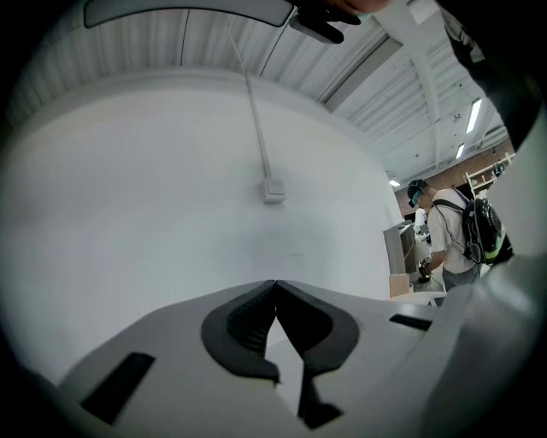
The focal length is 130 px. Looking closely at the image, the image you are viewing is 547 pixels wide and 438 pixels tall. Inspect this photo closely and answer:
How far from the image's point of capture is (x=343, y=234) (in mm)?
639

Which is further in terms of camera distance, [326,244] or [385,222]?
[385,222]

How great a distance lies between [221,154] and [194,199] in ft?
0.703

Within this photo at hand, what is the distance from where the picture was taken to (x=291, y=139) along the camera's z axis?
2.167 feet

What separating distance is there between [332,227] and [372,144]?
191.8 cm

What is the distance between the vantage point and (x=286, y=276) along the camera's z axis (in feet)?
1.468

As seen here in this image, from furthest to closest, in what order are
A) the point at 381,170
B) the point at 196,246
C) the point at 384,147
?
the point at 384,147
the point at 381,170
the point at 196,246

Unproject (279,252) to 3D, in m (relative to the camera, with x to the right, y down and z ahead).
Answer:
(0.017, 0.127, 0.459)

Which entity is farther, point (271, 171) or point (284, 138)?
point (284, 138)

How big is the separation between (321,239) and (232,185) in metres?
0.443

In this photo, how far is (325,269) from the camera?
532 mm

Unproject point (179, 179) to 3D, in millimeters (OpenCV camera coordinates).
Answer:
(-320, -132, 370)

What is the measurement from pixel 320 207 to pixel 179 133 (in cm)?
71.1

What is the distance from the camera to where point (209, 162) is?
0.430m

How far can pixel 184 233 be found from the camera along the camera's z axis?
34.1 cm

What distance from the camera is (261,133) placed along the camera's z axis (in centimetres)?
57.5

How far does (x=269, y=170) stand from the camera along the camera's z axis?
532 mm

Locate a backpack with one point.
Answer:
(485, 227)
